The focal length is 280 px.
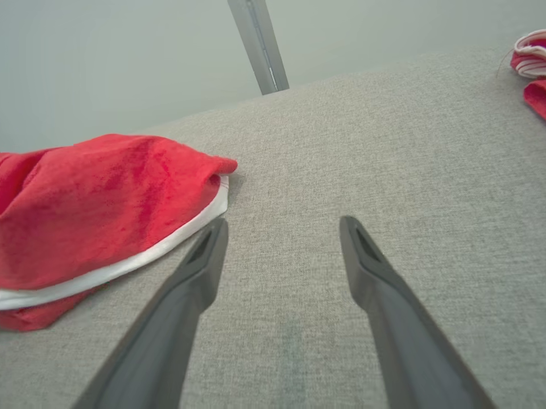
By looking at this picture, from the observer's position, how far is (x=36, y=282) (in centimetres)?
17.3

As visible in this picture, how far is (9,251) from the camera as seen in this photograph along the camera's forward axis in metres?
0.161

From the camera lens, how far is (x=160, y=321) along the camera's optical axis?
0.067 metres

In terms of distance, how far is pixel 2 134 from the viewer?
881 mm

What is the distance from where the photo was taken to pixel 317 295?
0.149 meters

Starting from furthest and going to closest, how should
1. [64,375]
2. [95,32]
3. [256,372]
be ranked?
[95,32] > [64,375] > [256,372]

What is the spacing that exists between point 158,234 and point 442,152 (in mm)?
204

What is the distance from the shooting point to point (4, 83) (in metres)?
0.751

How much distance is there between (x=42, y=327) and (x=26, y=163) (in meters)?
0.117

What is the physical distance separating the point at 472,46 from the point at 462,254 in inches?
11.33

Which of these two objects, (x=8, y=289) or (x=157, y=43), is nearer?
(x=8, y=289)

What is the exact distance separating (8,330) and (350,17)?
0.715 meters

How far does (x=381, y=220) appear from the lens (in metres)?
0.167

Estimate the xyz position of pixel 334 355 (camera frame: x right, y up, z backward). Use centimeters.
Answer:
(2.8, -7.0, -12.9)

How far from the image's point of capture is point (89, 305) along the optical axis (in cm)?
19.6

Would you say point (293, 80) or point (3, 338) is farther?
point (293, 80)

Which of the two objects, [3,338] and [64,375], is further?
[3,338]

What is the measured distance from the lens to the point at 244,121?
327mm

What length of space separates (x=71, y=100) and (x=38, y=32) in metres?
0.175

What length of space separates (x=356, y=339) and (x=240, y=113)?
0.979ft

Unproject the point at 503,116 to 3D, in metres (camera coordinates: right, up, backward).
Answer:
(0.167, 0.064, -0.198)

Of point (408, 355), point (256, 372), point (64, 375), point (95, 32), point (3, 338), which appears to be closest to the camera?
point (408, 355)

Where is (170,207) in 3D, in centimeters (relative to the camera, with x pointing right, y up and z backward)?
(-7.2, -0.2, -19.8)
